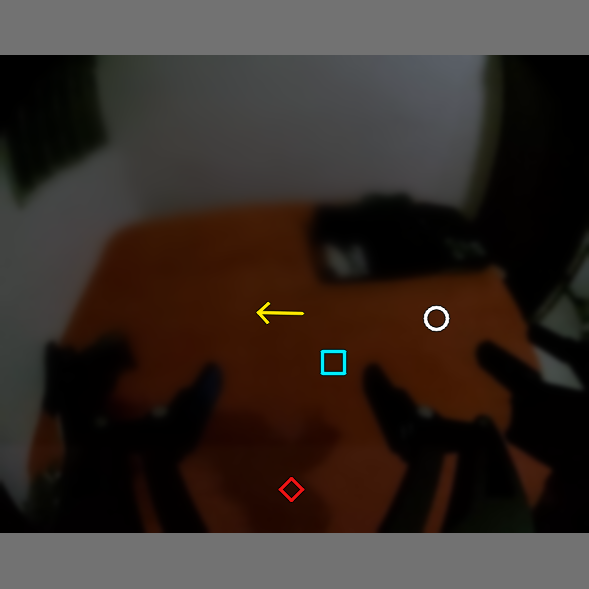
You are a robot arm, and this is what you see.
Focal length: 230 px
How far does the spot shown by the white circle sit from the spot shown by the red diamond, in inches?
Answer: The actual distance between the spot shown by the red diamond and the spot shown by the white circle is close to 17.3 inches.
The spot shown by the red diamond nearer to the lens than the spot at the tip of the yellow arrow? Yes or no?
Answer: yes
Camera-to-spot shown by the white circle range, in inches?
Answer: The camera is separated from the spot shown by the white circle by 16.8 inches.
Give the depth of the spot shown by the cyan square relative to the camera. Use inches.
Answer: In this image, the depth of the spot shown by the cyan square is roughly 15.3 inches.
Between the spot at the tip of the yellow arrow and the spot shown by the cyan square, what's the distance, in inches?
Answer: The vector from the spot at the tip of the yellow arrow to the spot shown by the cyan square has a length of 7.3 inches.
